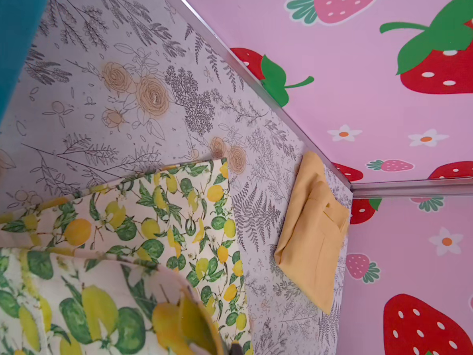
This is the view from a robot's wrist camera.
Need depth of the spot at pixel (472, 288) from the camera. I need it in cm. The depth is 55.6 cm.
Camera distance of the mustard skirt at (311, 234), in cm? About 47.3 cm from the camera.
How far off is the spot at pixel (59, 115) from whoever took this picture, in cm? 23.3 cm or so.
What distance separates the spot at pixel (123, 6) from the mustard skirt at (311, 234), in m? Roughly 0.405 m in a straight line.
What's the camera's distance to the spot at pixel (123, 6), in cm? Somewhere near 28.6 cm.
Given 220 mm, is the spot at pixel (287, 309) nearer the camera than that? no
